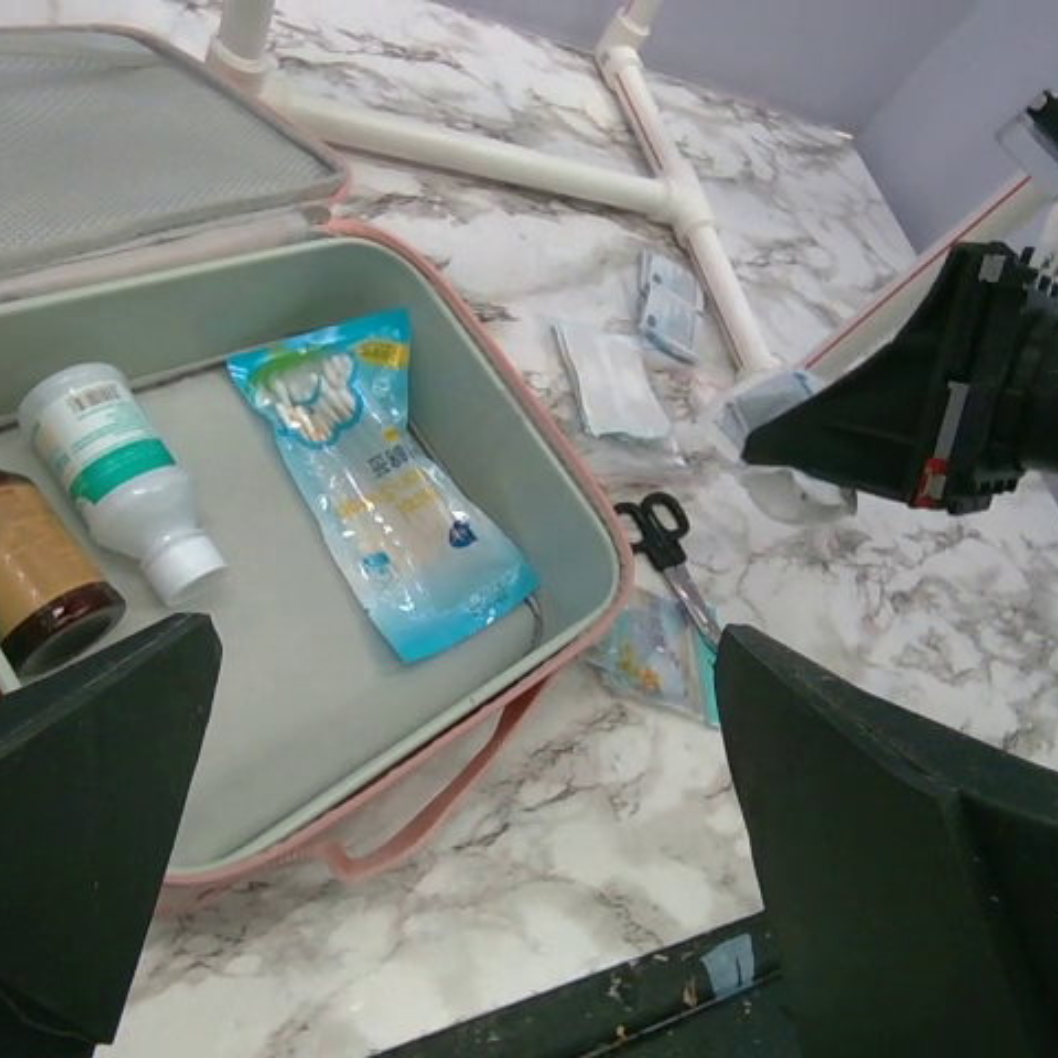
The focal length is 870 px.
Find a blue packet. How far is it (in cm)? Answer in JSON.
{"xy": [380, 490], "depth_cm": 42.1}
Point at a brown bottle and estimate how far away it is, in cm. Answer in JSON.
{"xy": [3, 547], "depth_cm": 30.3}
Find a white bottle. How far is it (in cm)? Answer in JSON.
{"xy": [117, 477], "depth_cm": 33.5}
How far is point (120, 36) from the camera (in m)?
0.49
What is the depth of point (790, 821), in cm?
11.0
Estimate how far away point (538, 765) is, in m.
0.42
